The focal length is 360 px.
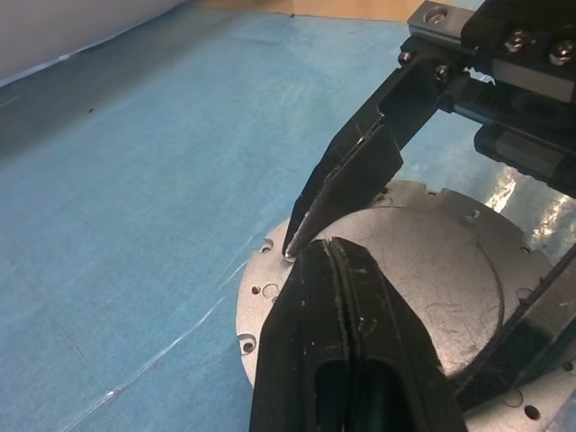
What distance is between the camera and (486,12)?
91 mm

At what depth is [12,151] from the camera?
0.304m

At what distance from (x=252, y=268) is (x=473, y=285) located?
0.224 feet

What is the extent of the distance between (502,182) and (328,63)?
0.590ft

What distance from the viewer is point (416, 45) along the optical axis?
0.354 ft

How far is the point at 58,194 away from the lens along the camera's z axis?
0.797ft

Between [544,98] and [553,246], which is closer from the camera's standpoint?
[544,98]

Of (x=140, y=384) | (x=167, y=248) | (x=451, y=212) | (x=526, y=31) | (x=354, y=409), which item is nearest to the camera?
(x=354, y=409)

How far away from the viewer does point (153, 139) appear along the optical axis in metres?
0.266

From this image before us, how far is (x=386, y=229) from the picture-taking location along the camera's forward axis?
0.113m

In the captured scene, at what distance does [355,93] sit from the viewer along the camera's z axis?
25.1 cm

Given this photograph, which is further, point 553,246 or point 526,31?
point 553,246

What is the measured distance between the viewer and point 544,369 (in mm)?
78

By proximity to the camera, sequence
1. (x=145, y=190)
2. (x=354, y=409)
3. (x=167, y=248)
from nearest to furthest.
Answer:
(x=354, y=409) → (x=167, y=248) → (x=145, y=190)

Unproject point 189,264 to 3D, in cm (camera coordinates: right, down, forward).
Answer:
(-5.0, 2.2, 17.7)

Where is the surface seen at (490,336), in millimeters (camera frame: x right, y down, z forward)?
(51, 29, 88)

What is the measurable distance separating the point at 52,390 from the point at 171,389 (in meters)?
0.055

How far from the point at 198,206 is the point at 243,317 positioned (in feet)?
0.357

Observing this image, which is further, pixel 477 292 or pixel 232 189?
pixel 232 189

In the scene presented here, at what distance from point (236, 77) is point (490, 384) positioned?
297 millimetres

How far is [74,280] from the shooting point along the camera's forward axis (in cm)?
18.6

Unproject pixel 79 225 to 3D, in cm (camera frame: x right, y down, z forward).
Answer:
(-13.0, 0.2, 21.6)
